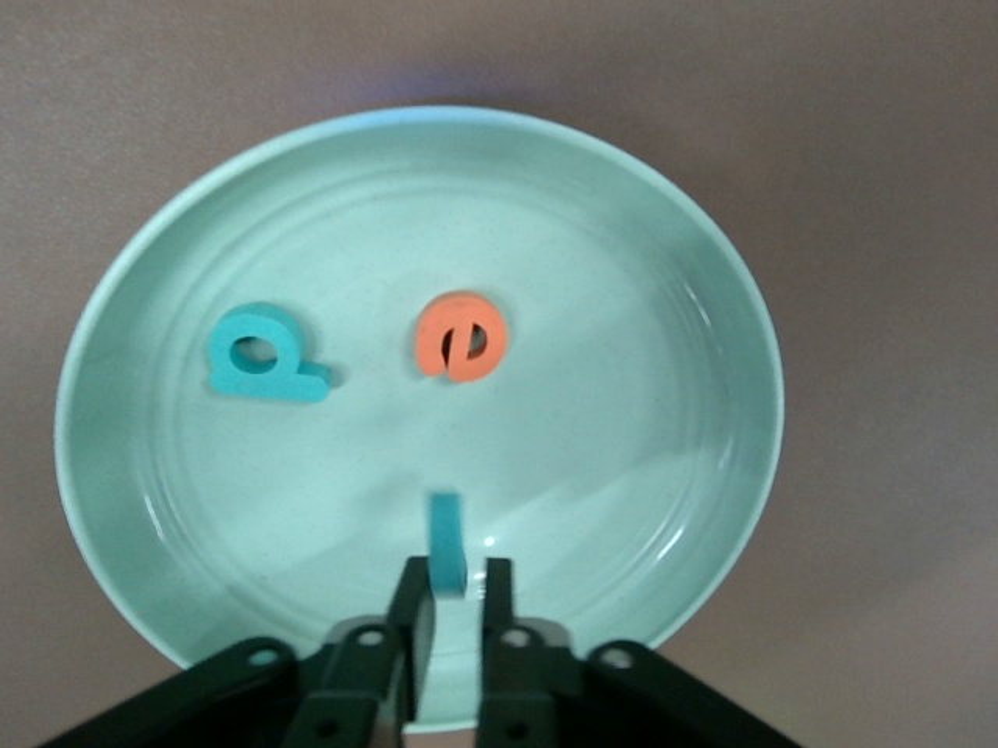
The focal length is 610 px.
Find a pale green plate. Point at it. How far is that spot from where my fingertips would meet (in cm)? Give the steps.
Where the fingertips would meet: at (463, 596), depth ≈ 16.4 cm
Pale green plate: at (733, 310), depth ≈ 16.5 cm
Ahead = object depth - fingertip depth = 16.5 - 16.4 = 0.1 cm
Right of the fingertips ≈ 7.4 cm
Down from the fingertips ≈ -7.8 cm
Straight-line distance = sqrt(ahead^2 + right^2 + down^2) = sqrt(0.1^2 + 7.4^2 + (-7.8)^2) = 10.8 cm
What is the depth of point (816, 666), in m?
0.27
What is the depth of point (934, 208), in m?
0.19
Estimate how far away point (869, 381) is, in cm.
21.0
